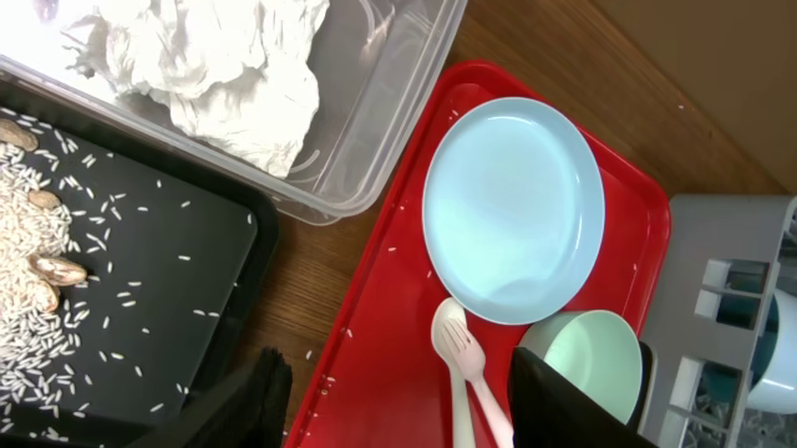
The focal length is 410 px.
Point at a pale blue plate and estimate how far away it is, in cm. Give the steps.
Location: (513, 193)
Endpoints: (513, 98), (513, 324)
Apparent span = 324 − 98 = 226 px
True span ≈ 18.6 cm
Depth = focal length × true span ÷ apparent span = 410 × 18.6 ÷ 226 = 33.7 cm
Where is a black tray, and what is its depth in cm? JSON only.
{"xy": [219, 230], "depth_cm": 25.9}
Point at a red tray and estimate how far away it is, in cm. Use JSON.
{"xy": [377, 398], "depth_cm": 30.3}
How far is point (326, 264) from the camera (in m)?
0.290
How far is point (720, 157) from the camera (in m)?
0.469
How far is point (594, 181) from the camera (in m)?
0.362
